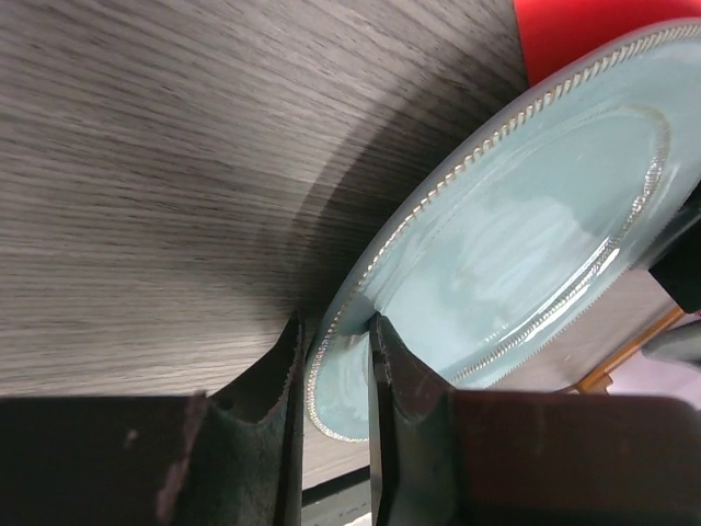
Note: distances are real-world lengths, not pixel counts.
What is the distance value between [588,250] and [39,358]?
25.8 centimetres

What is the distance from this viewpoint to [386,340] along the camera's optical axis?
0.119 metres

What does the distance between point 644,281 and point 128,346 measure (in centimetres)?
47.7

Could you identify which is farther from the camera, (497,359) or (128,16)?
(497,359)

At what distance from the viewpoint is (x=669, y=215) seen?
9.57 inches

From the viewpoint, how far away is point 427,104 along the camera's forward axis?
0.115 metres

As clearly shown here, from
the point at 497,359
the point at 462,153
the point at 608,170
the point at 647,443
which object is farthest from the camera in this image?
the point at 497,359

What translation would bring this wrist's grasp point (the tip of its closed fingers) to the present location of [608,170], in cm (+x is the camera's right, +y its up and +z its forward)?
(11.3, 5.9, 3.3)

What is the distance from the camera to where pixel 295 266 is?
5.21 inches

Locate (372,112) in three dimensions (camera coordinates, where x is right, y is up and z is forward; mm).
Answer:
(5, 38, 107)

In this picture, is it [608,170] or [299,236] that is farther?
[608,170]

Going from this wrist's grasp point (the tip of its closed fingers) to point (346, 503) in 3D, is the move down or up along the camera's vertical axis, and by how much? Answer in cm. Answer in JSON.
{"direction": "down", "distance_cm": 19.9}

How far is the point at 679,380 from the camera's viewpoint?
0.670 meters

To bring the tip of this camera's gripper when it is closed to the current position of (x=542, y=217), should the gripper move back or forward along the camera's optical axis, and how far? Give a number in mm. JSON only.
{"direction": "forward", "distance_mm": 34}

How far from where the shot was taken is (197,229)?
0.339 feet

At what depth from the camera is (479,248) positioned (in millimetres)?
171

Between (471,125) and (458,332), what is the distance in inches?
4.94

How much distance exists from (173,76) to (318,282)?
0.080 metres

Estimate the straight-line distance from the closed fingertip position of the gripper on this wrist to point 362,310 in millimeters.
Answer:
16

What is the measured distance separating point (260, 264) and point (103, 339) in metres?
0.045

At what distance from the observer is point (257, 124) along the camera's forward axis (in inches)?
3.65

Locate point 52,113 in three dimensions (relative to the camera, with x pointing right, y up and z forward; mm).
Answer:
(-50, 26, 71)

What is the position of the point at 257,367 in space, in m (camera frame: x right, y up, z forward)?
(-0.020, -0.022, 0.093)

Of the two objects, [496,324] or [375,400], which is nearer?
[375,400]

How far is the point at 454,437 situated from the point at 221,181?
0.269 ft

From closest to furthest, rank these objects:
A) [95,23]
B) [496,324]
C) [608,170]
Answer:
1. [95,23]
2. [608,170]
3. [496,324]

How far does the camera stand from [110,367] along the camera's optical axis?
4.73 inches
